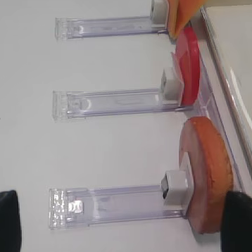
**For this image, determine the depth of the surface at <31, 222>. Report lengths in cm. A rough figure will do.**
32 centimetres from the camera.

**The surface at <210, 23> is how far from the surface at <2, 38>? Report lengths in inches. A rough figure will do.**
It comes to 11 inches.

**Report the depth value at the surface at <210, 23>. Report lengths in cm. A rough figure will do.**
Estimated at 49 centimetres.

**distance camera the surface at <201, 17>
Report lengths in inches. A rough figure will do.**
It's roughly 19 inches from the lens.

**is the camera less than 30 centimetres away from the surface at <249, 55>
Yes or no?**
no

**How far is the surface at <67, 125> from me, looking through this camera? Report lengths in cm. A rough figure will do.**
The depth is 38 centimetres.

